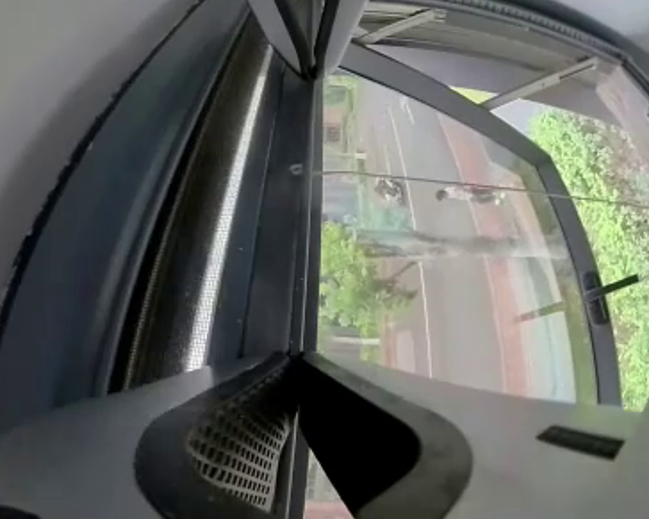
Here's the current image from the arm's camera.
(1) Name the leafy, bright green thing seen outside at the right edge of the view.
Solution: Trees or bushes
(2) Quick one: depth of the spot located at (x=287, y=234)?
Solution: 13.1 cm
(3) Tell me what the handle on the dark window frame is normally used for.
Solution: Opening and closing the window
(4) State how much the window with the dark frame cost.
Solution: The photo can't show what the window cost.
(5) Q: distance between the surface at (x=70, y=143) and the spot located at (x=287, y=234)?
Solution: 16.4 cm
